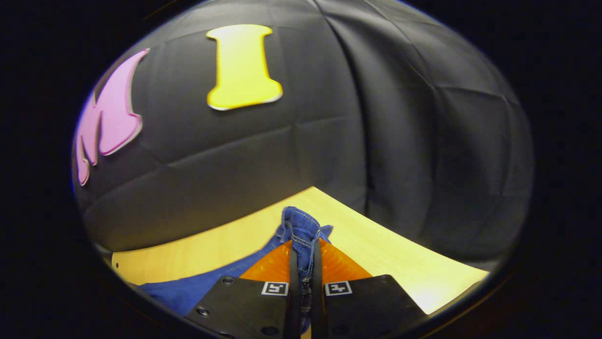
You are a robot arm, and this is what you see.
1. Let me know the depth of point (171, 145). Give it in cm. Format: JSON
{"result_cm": 29.4}
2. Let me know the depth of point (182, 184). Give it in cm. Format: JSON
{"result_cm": 34.4}
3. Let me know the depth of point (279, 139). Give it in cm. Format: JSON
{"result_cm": 46.0}
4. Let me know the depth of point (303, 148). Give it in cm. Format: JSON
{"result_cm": 51.8}
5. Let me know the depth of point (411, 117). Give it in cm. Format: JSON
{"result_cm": 42.5}
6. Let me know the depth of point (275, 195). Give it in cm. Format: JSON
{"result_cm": 53.4}
